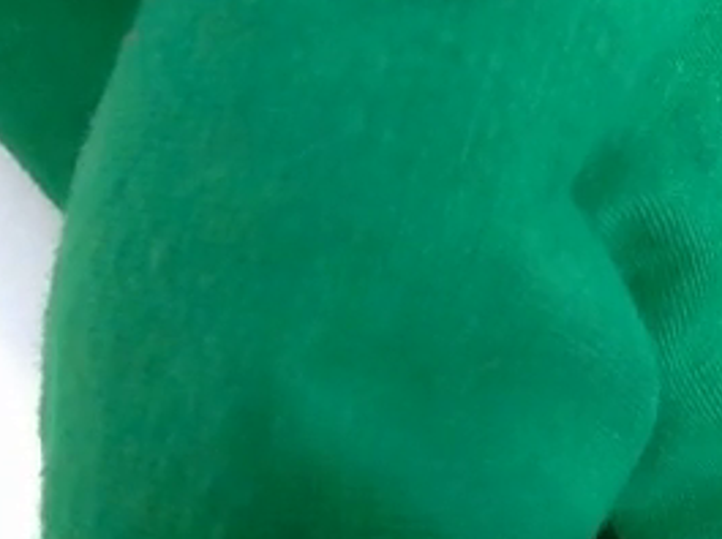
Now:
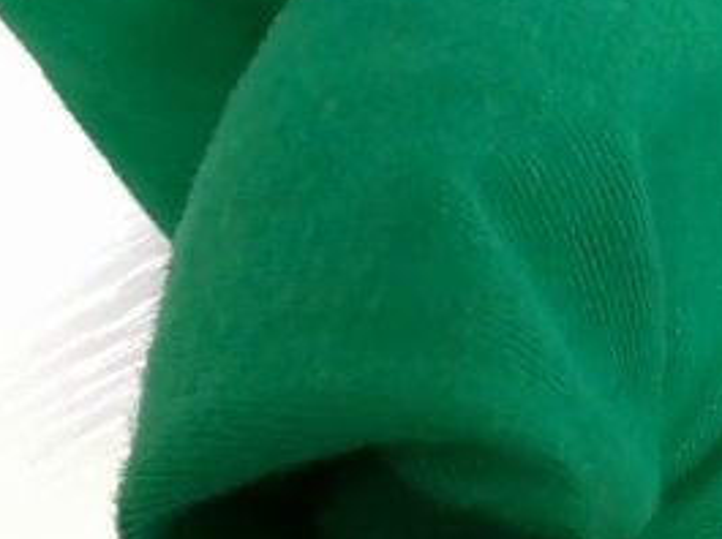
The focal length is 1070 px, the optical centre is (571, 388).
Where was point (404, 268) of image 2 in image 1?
moved
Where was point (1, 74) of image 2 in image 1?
out of view
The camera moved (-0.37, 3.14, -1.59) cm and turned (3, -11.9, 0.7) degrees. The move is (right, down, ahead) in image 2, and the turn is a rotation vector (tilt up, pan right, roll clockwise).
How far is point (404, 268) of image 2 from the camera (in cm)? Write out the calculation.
Same point in image 1: it moved, so can't triangulate
Depth by eye ≈ 8.0 cm
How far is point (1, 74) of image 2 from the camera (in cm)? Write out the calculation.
Same point in image 1: out of view, so can't triangulate
Depth by eye ≈ 13.7 cm
